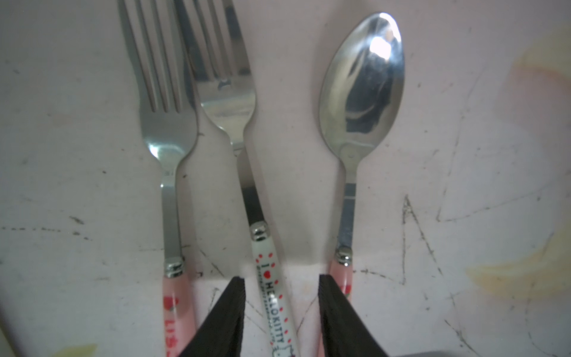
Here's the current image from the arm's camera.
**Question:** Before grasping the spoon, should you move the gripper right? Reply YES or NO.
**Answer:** YES

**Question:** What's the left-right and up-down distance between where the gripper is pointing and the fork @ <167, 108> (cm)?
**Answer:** left by 4.8 / up by 7.3

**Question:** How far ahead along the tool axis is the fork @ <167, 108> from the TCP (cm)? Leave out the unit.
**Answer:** 2.4

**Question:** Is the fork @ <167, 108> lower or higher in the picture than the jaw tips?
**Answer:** higher

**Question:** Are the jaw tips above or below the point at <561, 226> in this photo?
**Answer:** below

